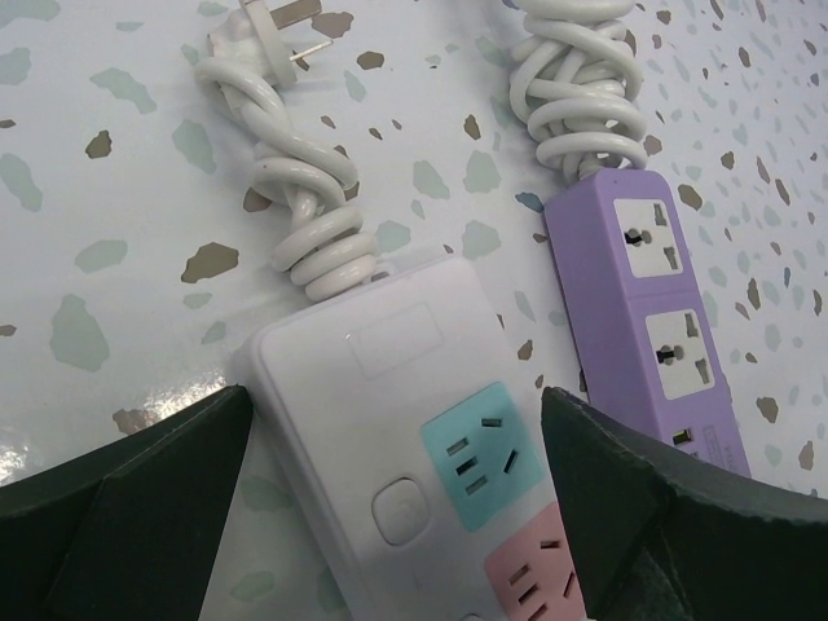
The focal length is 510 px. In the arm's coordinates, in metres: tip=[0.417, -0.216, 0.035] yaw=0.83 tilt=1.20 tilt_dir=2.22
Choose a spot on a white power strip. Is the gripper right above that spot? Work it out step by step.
White power strip: at (360, 382)
Going straight down, the gripper lands at: (394, 397)
Gap right in the image ~ -0.013 m
Gap up in the image ~ 0.003 m
Image right, in the arm's axes = (cos(yaw), sin(yaw)) = (cos(0.83), sin(0.83)) = (0.675, 0.738)
Image up, in the arm's axes = (-sin(yaw), cos(yaw)) = (-0.738, 0.675)
Move = gap right * image right + gap up * image up = -0.013 * (0.675, 0.738) + 0.003 * (-0.738, 0.675) = (-0.011, -0.008) m
Goal = tip + move = (0.417, -0.216) + (-0.011, -0.008) = (0.406, -0.224) m
Length of the move = sqrt((-0.011)**2 + (-0.008)**2) = 0.014 m
Lined up (within 0.02 m)? 0.014 < 0.02, so yes
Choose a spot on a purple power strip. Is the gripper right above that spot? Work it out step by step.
Purple power strip: at (653, 374)
Going straight down, the gripper lands at: (394, 397)
Gap right in the image ~ 0.106 m
Gap up in the image ~ 0.016 m
Image right, in the arm's axes = (cos(yaw), sin(yaw)) = (cos(0.83), sin(0.83)) = (0.675, 0.738)
Image up, in the arm's axes = (-sin(yaw), cos(yaw)) = (-0.738, 0.675)
Move = gap right * image right + gap up * image up = 0.106 * (0.675, 0.738) + 0.016 * (-0.738, 0.675) = (0.060, 0.089) m
Goal = tip + move = (0.417, -0.216) + (0.060, 0.089) = (0.477, -0.127) m
Length of the move = sqrt(0.060**2 + 0.089**2) = 0.107 m
Lined up (within 0.02 m)? 0.107 >= 0.02, so no
